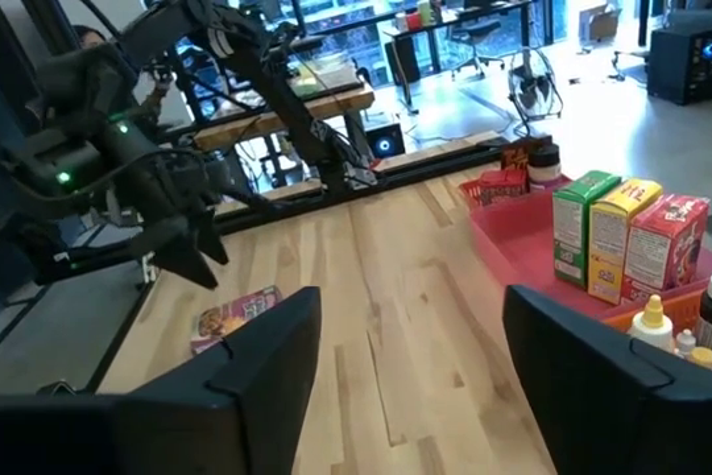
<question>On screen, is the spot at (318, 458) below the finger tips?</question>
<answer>yes</answer>
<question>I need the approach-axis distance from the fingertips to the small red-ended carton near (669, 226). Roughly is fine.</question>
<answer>approx. 27 cm</answer>
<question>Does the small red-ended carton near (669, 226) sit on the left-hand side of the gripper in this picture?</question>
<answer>no</answer>
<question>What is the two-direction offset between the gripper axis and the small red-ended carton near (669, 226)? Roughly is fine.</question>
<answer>25 cm right; 7 cm down</answer>
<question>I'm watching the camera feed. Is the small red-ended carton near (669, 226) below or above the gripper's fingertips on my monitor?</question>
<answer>above</answer>
